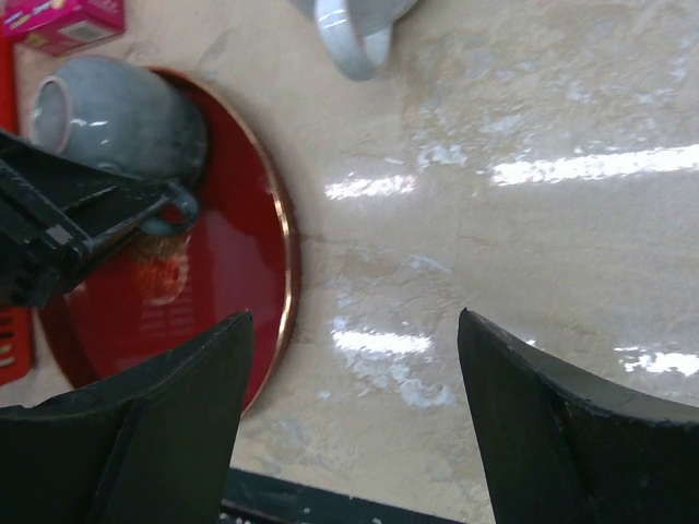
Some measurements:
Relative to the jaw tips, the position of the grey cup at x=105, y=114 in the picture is higher.
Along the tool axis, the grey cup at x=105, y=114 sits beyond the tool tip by 147 millimetres.
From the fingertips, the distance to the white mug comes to 129 millimetres.
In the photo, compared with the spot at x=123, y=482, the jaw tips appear higher.
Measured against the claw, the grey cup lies left.
